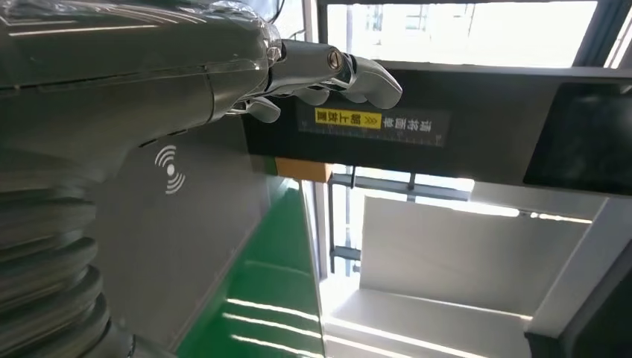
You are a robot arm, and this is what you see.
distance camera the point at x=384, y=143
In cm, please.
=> Around 44.8 cm.
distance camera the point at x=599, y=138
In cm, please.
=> Around 37.6 cm.
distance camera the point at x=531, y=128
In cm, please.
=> Around 38.8 cm.
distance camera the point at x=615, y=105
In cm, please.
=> Around 35.5 cm.
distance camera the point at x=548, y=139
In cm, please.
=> Around 39.0 cm.
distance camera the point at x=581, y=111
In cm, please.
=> Around 36.5 cm.
